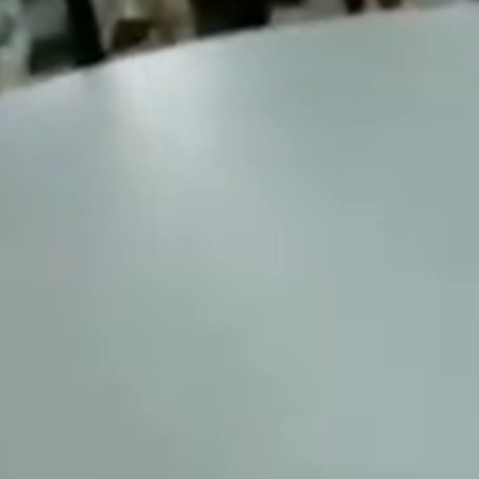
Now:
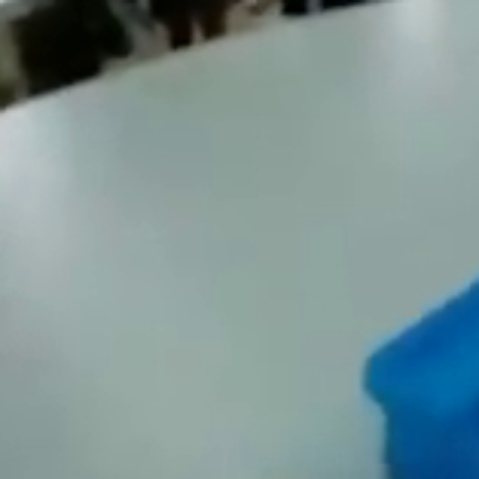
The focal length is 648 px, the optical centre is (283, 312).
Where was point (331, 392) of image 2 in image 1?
[476, 459]
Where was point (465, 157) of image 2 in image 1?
out of view
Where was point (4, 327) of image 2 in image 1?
[122, 301]
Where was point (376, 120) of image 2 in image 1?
out of view
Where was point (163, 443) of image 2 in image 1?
out of view
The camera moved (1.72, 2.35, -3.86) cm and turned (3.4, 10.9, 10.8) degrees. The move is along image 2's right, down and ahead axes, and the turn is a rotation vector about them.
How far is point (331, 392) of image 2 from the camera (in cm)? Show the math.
In image 1: (476, 459)
Lens distortion: too large to triangulate
Estimated depth ≈ 26.6 cm
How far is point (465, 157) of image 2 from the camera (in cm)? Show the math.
In image 1: out of view, so can't triangulate
Estimated depth ≈ 43.4 cm
